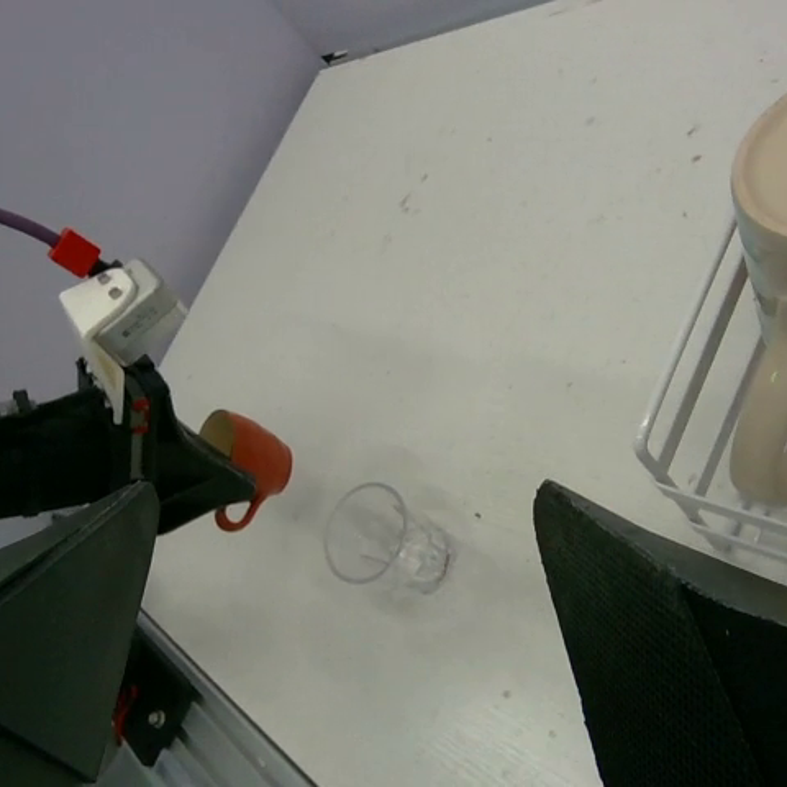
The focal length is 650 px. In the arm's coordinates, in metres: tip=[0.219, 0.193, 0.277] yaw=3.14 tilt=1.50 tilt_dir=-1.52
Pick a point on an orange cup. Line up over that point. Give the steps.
Orange cup: pixel (248, 443)
Going straight down, the gripper lands at: (683, 673)
Offset right in the picture ≈ -0.195 m
Offset up in the picture ≈ 0.150 m
Picture right, in the arm's axes = (cos(yaw), sin(yaw)) = (cos(3.14), sin(3.14)) = (-1.000, 0.002)
Picture up, in the arm's axes = (-sin(yaw), cos(yaw)) = (-0.002, -1.000)
Move = offset right × picture right + offset up × picture up = -0.195 × (-1.000, 0.002) + 0.150 × (-0.002, -1.000) = (0.195, -0.150) m
Target = tip + move = (0.219, 0.193) + (0.195, -0.150) = (0.414, 0.043) m
Distance to move = √(0.195² + (-0.150)²) = 0.246 m
Lined up to begin with (within 0.02 m)? 0.246 ≥ 0.02, so no
